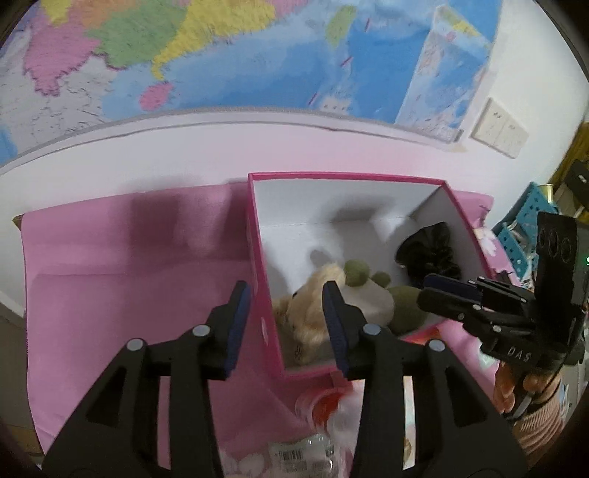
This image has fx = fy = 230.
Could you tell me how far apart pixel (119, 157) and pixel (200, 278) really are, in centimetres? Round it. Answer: 17
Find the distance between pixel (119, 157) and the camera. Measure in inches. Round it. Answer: 8
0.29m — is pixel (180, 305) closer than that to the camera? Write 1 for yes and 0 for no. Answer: 1
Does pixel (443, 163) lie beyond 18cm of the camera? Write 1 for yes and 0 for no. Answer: 1
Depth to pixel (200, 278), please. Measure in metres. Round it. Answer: 0.25
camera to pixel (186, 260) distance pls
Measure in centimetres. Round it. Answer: 26
